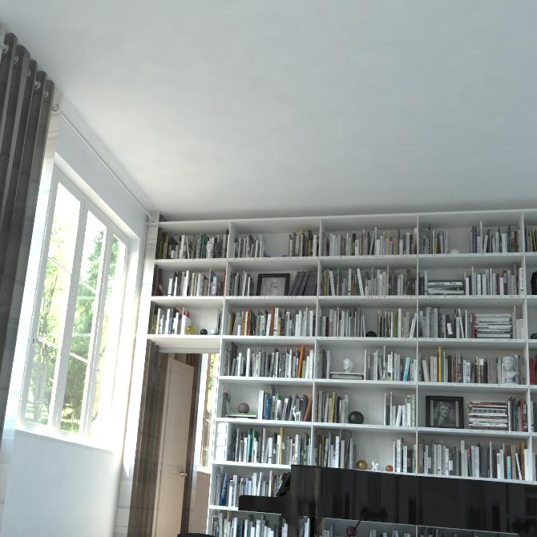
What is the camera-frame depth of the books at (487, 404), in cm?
579.6
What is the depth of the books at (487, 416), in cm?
577.2
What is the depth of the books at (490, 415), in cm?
577.4
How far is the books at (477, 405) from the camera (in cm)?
580.0
